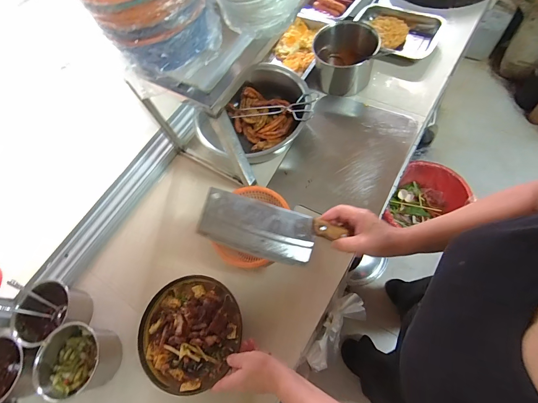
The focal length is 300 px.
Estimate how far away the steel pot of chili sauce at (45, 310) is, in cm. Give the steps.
Edges: (14, 314), (93, 314)
Actual size ≈ 18.3 cm
Apparent size = 93 - 14 = 79 px
Distance = focal length × actual size / apparent size = 300 × 18.3 / 79 = 69.5 cm
